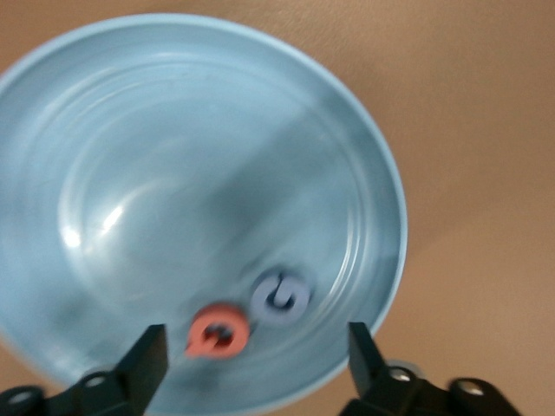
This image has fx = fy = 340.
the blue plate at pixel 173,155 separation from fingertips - 0.094 meters
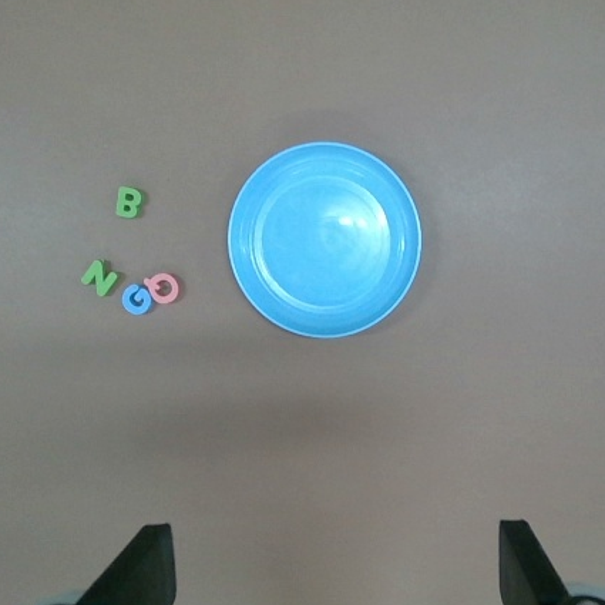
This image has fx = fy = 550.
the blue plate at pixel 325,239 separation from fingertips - 0.449 meters
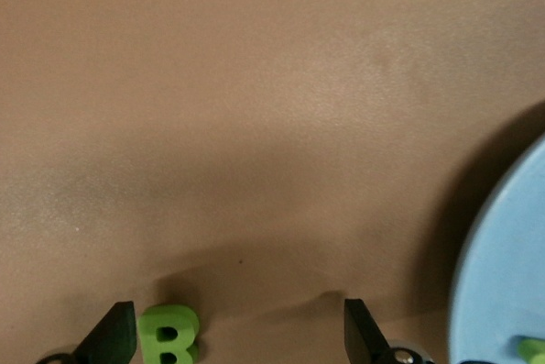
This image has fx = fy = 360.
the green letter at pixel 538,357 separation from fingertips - 0.127 meters
